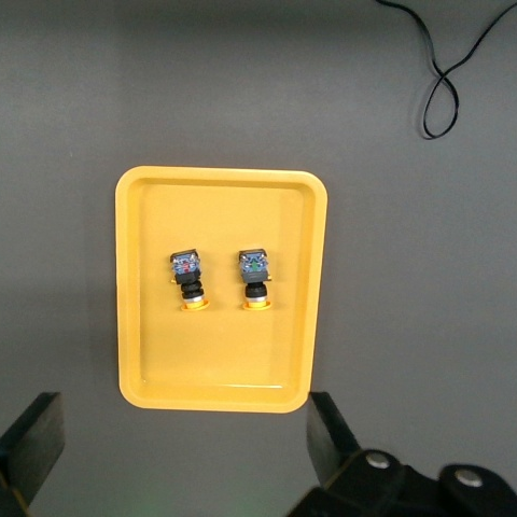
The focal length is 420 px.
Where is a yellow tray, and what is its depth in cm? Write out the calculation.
Pixel: (219, 358)
Endpoints: (214, 410), (222, 169)
Size in pixels = sqrt((222 - 214)^2 + (410 - 169)^2) = 241 px
Real size: about 33.2 cm
Distance = focal length * real size / size in pixels = 420 * 33.2 / 241 = 57.9 cm
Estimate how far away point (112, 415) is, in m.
0.620
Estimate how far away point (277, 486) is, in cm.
63.9
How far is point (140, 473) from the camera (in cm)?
64.1
